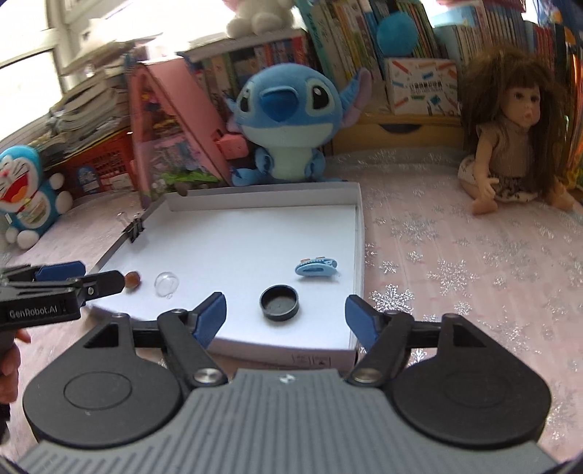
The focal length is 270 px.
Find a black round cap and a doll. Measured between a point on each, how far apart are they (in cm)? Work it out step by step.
Black round cap: at (280, 305), depth ≈ 23.1 cm
Doll: at (509, 145), depth ≈ 27.5 cm
Difference in the image plane ≈ 37.0 cm
Depth difference = 27.5 - 23.1 = 4.4 cm
Total distance = sqrt(difference in the image plane^2 + depth difference^2) = sqrt(37.0^2 + 4.4^2) = 37.3 cm
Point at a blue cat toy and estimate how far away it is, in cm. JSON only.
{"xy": [288, 109], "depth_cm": 30.7}
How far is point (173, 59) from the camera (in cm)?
33.6
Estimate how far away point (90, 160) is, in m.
0.494
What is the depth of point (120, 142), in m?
0.451
